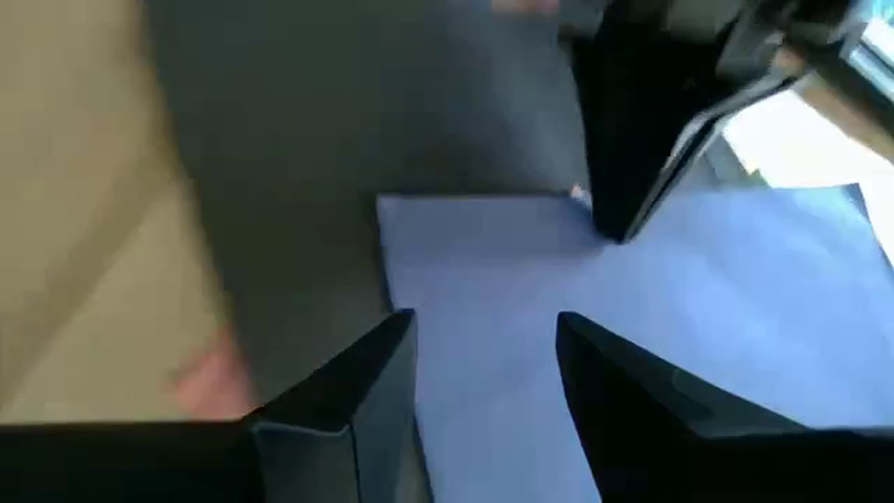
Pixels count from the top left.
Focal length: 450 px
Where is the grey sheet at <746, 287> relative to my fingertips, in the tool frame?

It's 123 mm to the right, 29 mm down and 88 mm forward in the gripper's frame.

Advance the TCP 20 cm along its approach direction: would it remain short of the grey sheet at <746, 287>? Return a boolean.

False

